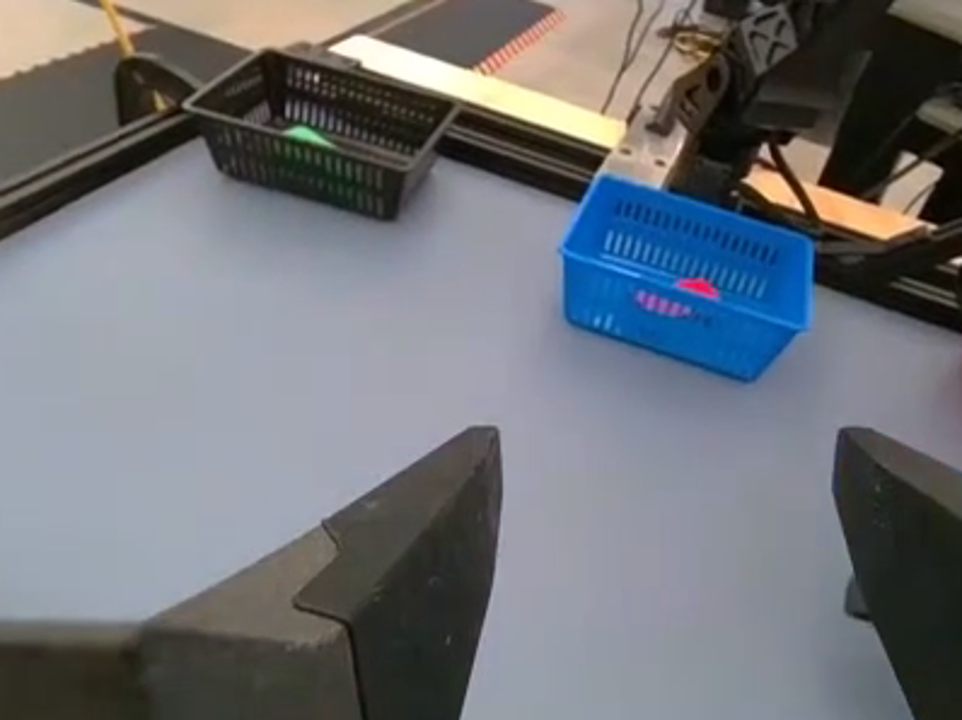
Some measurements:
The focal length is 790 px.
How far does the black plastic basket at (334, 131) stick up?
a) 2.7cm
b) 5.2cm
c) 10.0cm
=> b
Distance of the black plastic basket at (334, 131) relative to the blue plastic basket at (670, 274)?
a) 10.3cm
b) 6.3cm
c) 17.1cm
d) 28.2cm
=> d
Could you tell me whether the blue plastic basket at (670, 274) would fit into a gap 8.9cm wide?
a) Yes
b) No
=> b
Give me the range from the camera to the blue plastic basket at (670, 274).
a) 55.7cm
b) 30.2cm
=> a
